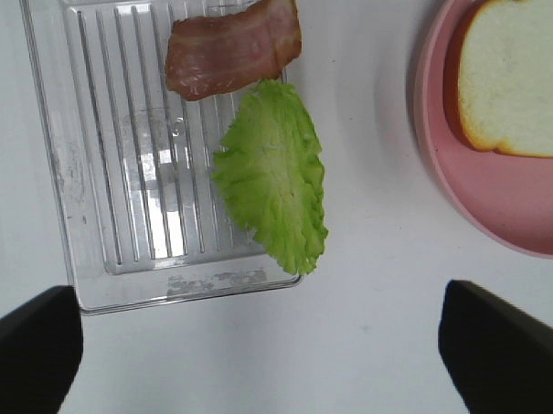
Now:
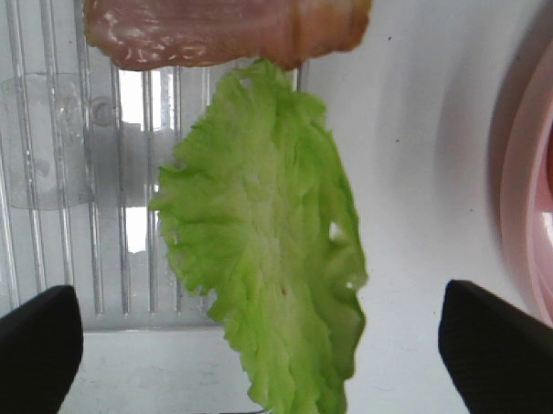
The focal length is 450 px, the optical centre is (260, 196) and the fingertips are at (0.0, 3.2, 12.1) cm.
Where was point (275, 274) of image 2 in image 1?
[287, 190]
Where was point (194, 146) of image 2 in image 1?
[231, 137]
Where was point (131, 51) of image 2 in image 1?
[191, 89]
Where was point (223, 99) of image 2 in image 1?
[245, 107]
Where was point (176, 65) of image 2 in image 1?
[216, 93]
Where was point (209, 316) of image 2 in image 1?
[254, 240]
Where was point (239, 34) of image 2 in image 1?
[248, 70]
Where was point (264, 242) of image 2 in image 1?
[279, 179]
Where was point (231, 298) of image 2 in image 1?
[266, 226]
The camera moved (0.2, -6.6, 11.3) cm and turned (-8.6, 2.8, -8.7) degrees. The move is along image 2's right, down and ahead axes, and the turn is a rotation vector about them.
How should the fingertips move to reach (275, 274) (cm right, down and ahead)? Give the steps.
Same point in image 1: (287, 190)
Lens distortion: small
Corrected for the turn = (287, 190) rotated by (8.6, -2.8, 8.7) degrees = (271, 125)
Disparity in y = 125 - 274 = -149 px
Pixels from centre = 125 - 196 = -71 px
Depth = (focal length * move down - pixels from centre * move ahead) / disparity = (450 * (-6.6) - (-71) * 11.3) / (-149) = (-2970 - (-802.3)) / (-149) = -2167.7 / (-149) = 14.5 cm
Right of the camera = (x - centre x) * depth / focal length = (275 - 260) * 14.5 / 450 = 0.5 cm
Down from the camera = (y - centre y) * depth / focal length = (274 - 196) * 14.5 / 450 = 2.5 cm
Offset = (right, down, depth) - fingertips = (0.5, 2.5, 14.5) - (0.0, 3.2, 12.1) = (0.5, -0.7, 2.4) cm
If I closed now, would that point be between the fingertips? no
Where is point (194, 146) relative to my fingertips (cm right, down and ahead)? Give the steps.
Same point in image 1: (231, 137)
Lens distortion: small
Corrected for the turn = (231, 137) rotated by (8.6, -2.8, 8.7) degrees = (222, 61)
Disparity in y = 61 - 146 = -85 px
Pixels from centre = 61 - 196 = -135 px
Depth = (focal length * move down - pixels from centre * move ahead) / disparity = (450 * (-6.6) - (-135) * 11.3) / (-85) = (-2970 - (-1525.5)) / (-85) = -1444.5 / (-85) = 17.0 cm
Right of the camera = (x - centre x) * depth / focal length = (194 - 260) * 17.0 / 450 = -2.5 cm
Down from the camera = (y - centre y) * depth / focal length = (146 - 196) * 17.0 / 450 = -1.9 cm
Offset = (right, down, depth) - fingertips = (-2.5, -1.9, 17.0) - (0.0, 3.2, 12.1) = (-2.5, -5.1, 4.9) cm
If I closed now, would that point be between the fingertips? no
